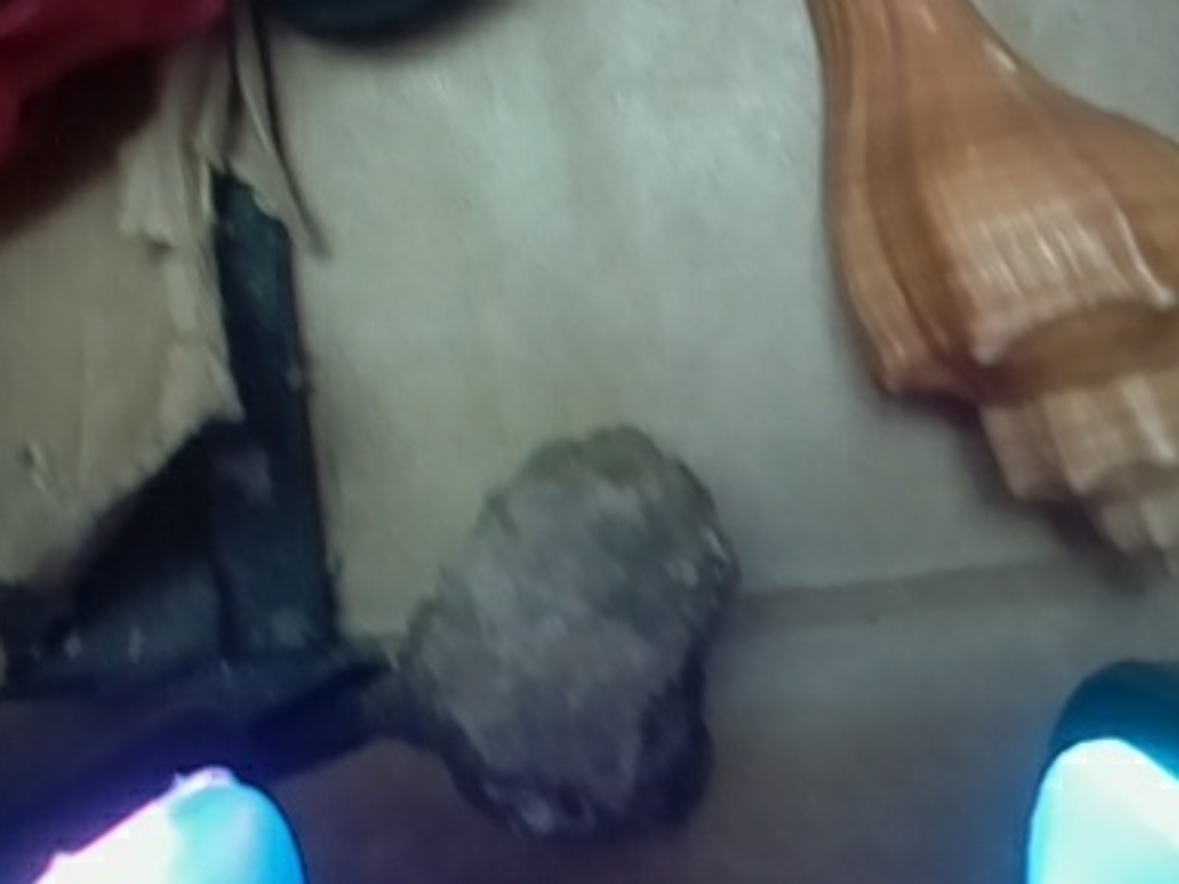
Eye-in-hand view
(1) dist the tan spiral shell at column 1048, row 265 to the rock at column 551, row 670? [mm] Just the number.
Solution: 51
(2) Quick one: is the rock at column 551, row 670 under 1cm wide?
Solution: no
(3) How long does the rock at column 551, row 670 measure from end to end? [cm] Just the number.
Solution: 3.4
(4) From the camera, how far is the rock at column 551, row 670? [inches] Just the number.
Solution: 3.2
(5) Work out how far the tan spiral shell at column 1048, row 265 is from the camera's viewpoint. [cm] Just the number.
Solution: 8.0
